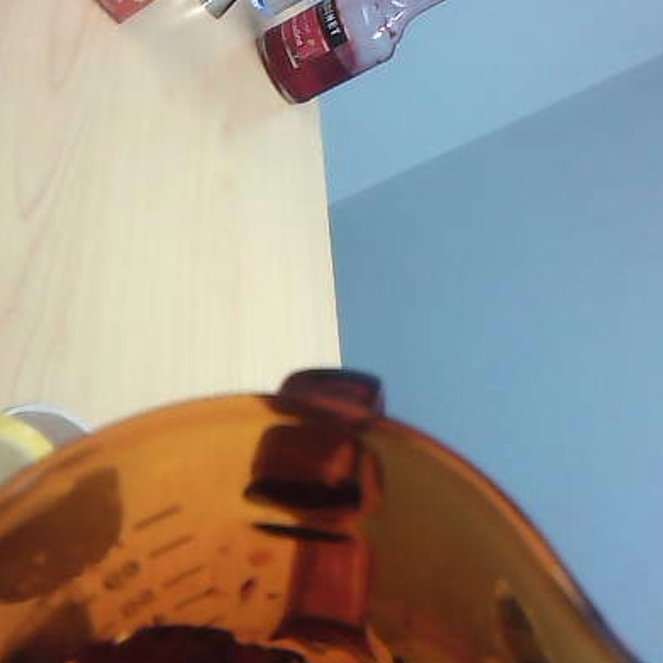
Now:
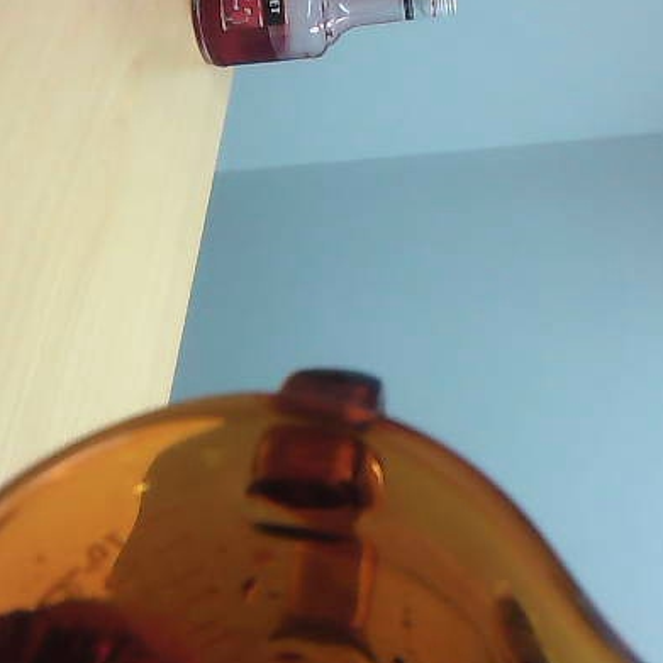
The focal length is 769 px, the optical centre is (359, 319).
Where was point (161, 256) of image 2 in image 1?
[299, 295]
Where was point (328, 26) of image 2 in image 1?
[389, 26]
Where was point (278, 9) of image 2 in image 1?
[338, 29]
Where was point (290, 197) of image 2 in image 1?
[415, 200]
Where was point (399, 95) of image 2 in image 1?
[490, 65]
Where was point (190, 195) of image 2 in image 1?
[310, 230]
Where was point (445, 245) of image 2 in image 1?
[582, 195]
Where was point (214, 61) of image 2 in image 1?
[296, 100]
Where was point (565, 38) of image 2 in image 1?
out of view
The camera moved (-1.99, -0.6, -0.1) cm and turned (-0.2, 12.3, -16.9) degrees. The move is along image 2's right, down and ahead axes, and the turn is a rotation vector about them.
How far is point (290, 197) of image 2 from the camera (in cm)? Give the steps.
Match in image 1: (415, 200)
Lens distortion: small
Corrected for the turn = (415, 200) rotated by (0.2, -12.3, 16.9) degrees = (284, 194)
Parallax in x = 284 − 290 = -6 px, too small to triangulate
Depth ≈ 233.4 cm
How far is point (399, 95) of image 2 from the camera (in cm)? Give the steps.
Match in image 1: (490, 65)
Lens distortion: small
Corrected for the turn = (490, 65) rotated by (0.2, -12.3, 16.9) degrees = (393, 92)
Parallax in x = 393 − 399 = -6 px, too small to triangulate
Depth ≈ 215.9 cm
